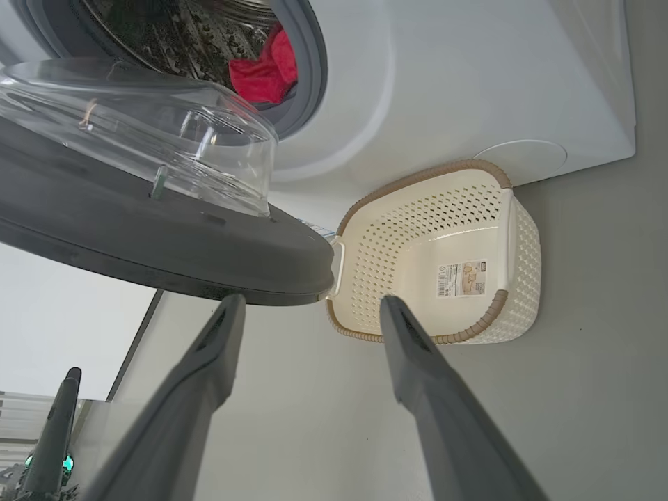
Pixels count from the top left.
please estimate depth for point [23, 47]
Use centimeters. approx. 34.1 cm
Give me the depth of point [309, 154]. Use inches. approx. 19.5 in
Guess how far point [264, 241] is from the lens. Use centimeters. approx. 19.0 cm
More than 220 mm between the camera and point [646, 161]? yes
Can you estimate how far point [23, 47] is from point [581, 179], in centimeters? approx. 67.8 cm
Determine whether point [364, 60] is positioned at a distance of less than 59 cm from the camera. yes
